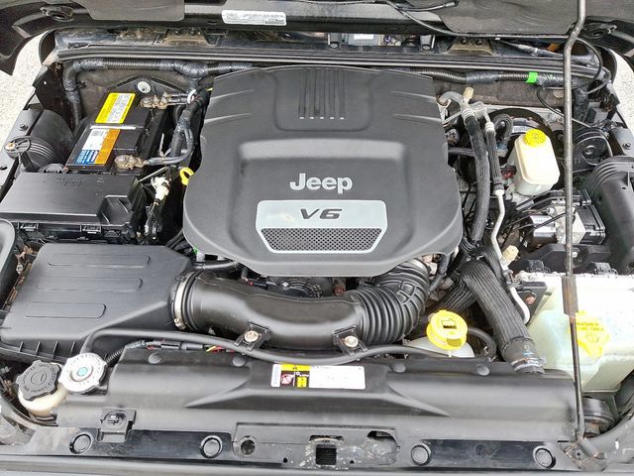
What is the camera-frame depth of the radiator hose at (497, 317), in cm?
84.7
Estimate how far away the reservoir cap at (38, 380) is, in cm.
72.6
